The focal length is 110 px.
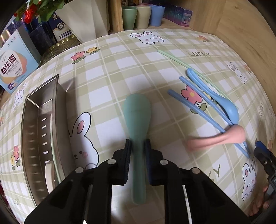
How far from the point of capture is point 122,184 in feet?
0.21

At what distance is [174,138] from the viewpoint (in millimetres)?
132

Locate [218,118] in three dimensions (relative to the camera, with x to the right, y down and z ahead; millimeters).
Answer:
(140, 6, 144)

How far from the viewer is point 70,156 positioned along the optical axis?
4.44 inches

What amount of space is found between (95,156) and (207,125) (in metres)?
0.17

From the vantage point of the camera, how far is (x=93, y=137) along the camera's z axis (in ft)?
0.43

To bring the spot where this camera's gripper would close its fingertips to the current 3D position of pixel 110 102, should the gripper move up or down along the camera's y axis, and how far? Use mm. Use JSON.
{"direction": "up", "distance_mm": 52}

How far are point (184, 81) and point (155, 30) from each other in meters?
0.25

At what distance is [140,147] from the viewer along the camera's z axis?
0.391ft

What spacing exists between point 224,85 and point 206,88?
7.8 centimetres

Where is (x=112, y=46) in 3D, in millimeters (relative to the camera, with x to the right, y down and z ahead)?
(-63, -173, 223)

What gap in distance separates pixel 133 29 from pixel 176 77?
0.30 meters

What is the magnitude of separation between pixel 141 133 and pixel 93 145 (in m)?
0.07

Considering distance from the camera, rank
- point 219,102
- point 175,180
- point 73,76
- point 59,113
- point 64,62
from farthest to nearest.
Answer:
point 64,62, point 73,76, point 219,102, point 59,113, point 175,180

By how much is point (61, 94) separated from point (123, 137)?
0.12 meters

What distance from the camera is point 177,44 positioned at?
233mm

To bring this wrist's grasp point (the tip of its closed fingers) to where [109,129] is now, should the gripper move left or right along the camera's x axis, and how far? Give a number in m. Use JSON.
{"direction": "left", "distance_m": 0.036}

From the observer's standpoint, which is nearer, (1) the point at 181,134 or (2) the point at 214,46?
(1) the point at 181,134

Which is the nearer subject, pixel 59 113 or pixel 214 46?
pixel 59 113

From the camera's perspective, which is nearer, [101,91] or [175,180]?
[175,180]

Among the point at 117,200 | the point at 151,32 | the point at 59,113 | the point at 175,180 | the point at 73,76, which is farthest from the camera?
the point at 151,32

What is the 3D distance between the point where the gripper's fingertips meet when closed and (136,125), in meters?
0.02

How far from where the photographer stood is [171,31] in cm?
28.0

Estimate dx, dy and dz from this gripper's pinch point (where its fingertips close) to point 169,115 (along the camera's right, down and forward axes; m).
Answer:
(0.045, -0.034, 0.015)

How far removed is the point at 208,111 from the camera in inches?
5.85

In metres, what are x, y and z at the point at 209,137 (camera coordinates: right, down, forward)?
(0.110, 0.034, 0.132)

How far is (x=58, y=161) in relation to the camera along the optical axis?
8.1cm
